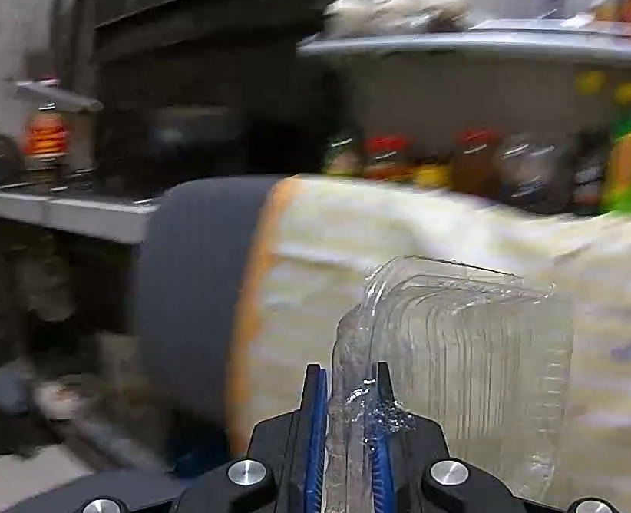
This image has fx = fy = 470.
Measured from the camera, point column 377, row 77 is 35.3in away.
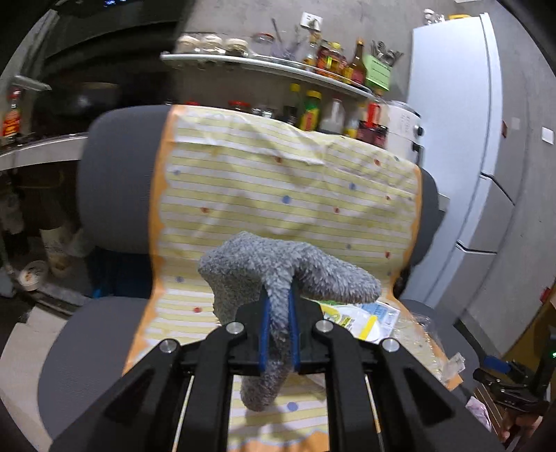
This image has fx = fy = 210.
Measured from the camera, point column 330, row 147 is 14.7in away.
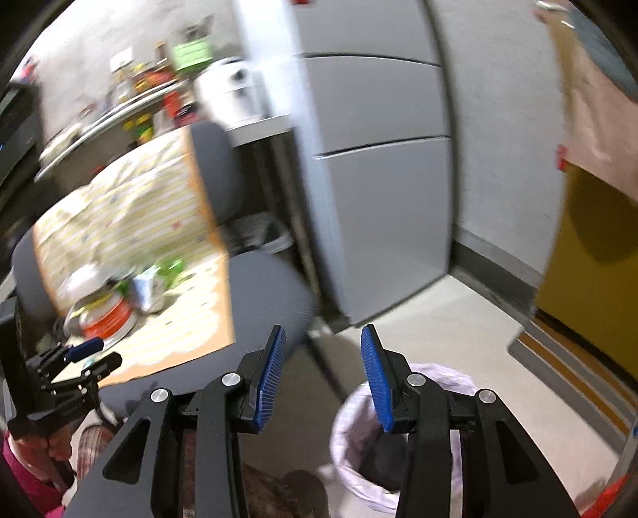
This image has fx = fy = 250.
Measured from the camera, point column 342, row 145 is 22.0in away.
